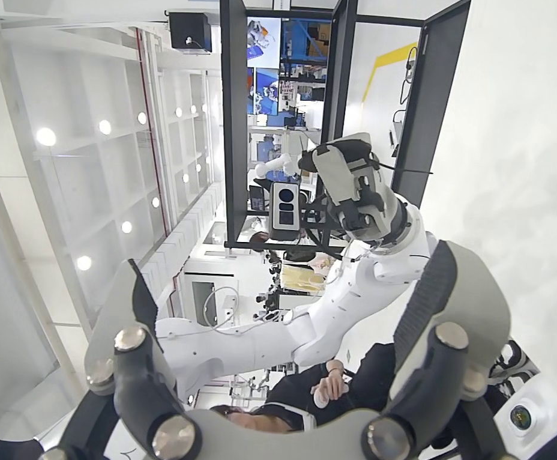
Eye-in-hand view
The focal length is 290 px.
> Estimate the distance between the camera and the spot at (137, 201). (Unit: meters)
About 4.23 metres.
> Camera-to-spot at (219, 206) range, in meters?
About 5.85 metres.
> The spot at (133, 108) farther than the spot at (1, 423) by, in meters?
About 1.55 metres.
> Give me the depth of the spot at (87, 6). (Unit: meters)
About 2.75 metres.
> How far into the scene is the spot at (30, 203), counting from the camera, in meters?
About 2.60 metres.
> the depth at the spot at (17, 304), in meters?
About 2.72 metres.
